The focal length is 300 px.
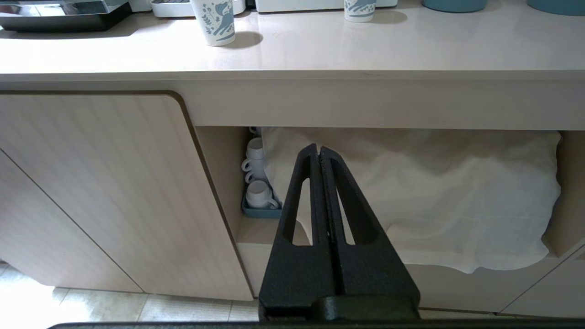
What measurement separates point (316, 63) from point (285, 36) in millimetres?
115

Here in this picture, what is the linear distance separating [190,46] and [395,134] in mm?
495

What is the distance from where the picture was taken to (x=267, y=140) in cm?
79.3

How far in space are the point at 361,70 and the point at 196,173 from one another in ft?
1.199

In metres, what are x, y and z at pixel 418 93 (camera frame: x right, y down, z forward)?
(0.185, -0.106, 0.438)

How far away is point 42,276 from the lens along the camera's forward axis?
3.522 ft

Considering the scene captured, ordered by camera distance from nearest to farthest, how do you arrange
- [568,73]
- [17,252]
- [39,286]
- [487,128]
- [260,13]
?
[568,73] → [487,128] → [260,13] → [17,252] → [39,286]

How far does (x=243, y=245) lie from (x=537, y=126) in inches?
26.55

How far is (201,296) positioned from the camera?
3.460 feet

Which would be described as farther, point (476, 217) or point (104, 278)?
point (104, 278)

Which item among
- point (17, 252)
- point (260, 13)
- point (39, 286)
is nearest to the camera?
point (260, 13)

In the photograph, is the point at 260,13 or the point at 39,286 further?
the point at 39,286

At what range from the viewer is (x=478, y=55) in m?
0.434

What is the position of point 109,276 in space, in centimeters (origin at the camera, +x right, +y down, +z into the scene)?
(-62.8, 37.7, 100.8)

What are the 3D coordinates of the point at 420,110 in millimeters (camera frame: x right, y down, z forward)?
(196, -85, 460)

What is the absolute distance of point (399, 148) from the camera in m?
0.705

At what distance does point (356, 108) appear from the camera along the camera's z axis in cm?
46.8

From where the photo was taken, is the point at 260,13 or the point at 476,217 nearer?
the point at 260,13

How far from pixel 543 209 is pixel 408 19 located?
56.1 cm

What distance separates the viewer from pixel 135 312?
107.4 cm

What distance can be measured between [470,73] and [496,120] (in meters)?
0.109

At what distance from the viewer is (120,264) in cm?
92.6

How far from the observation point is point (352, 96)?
0.451 m
